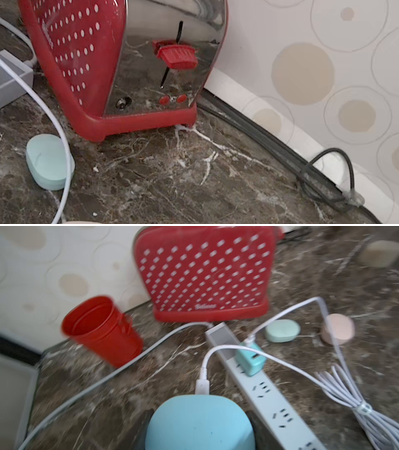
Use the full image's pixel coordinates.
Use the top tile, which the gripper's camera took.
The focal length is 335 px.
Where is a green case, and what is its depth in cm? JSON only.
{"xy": [50, 163], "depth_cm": 34.7}
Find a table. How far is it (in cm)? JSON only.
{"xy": [195, 223], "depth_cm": 41.3}
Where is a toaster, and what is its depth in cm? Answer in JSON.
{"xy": [81, 17], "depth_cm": 34.1}
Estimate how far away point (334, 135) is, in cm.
59.7
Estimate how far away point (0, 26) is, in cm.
46.8
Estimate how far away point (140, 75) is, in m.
0.37
